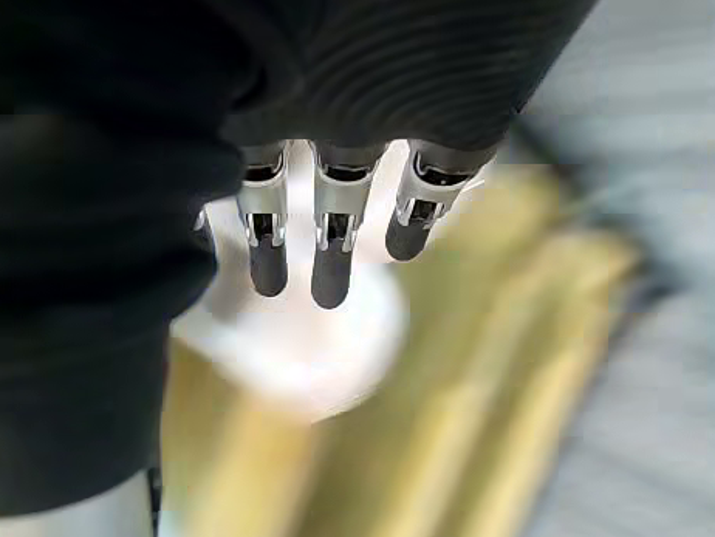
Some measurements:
| the spot at pixel x=0, y=44 depth from viewpoint (centimetres) | 3 |
| camera range gap the spot at pixel x=567, y=514 over the spot at pixel x=16, y=339 (centimetres) | 55 |
| nearer the camera, the spot at pixel x=652, y=211 or the spot at pixel x=369, y=11 | spot at pixel x=369, y=11 |
| greater camera distance (the spot at pixel x=398, y=126, the spot at pixel x=509, y=477) | spot at pixel x=509, y=477 |
| distance from the spot at pixel x=398, y=126 to the spot at pixel x=567, y=514 (centimetres) | 65 |
